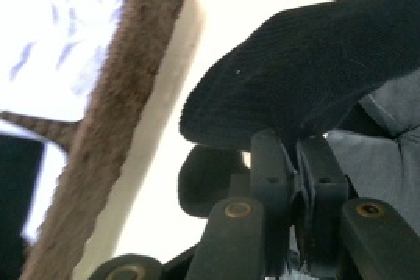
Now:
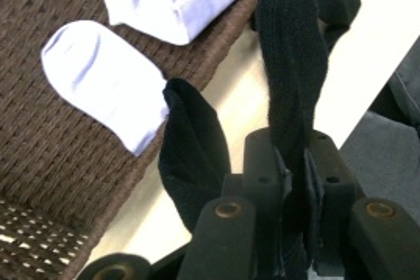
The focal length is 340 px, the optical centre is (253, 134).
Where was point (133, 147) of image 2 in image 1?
hidden
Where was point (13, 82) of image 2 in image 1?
out of view
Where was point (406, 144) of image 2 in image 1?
[385, 163]
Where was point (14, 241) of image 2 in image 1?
out of view
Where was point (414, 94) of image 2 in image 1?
[385, 105]
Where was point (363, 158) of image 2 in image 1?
hidden
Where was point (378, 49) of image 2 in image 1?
hidden
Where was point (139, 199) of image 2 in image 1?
out of view
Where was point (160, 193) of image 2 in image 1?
out of view
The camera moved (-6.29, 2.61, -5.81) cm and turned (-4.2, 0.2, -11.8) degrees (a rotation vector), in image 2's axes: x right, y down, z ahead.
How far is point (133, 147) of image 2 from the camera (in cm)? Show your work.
Same point in image 1: hidden, so can't triangulate
Depth ≈ 35.5 cm
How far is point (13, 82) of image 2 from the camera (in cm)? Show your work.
Same point in image 1: out of view, so can't triangulate
Depth ≈ 33.5 cm
